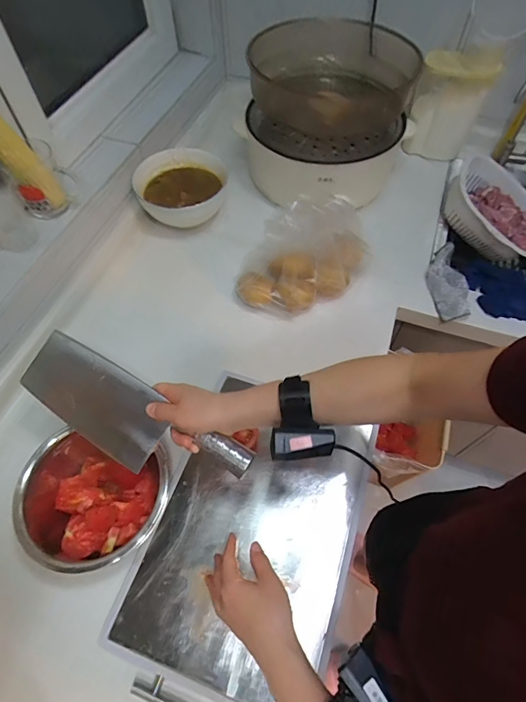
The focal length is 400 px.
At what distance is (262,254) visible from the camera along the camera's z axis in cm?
70.9

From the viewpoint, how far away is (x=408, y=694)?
35.7 cm

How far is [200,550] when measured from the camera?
1.752ft

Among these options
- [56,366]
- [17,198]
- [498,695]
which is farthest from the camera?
[17,198]

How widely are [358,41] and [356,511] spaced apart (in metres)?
0.825

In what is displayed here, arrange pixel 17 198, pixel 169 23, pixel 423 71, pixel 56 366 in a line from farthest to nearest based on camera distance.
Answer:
pixel 169 23 > pixel 423 71 > pixel 17 198 > pixel 56 366

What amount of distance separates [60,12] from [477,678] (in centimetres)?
127.2

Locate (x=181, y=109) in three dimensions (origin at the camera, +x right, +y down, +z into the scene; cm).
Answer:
(-18.4, -54.8, 89.6)

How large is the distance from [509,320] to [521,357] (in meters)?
0.492

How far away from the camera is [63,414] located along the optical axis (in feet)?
1.675

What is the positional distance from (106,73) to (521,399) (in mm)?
890

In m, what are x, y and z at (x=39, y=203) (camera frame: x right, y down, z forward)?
(-0.367, -0.242, 0.649)

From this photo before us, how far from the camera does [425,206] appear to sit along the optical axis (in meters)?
1.049

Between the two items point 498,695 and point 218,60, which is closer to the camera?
point 498,695

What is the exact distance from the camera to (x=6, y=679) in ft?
1.585

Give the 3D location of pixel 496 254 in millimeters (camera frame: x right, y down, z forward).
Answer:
(482, -199, 817)

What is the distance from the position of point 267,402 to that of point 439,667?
0.292 metres

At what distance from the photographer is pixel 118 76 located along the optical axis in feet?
2.550

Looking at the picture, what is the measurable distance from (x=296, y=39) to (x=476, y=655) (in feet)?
3.163

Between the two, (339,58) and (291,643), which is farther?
(339,58)

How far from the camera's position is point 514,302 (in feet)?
2.375

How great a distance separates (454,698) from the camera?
0.348 m

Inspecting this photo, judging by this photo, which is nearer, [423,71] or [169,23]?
[423,71]
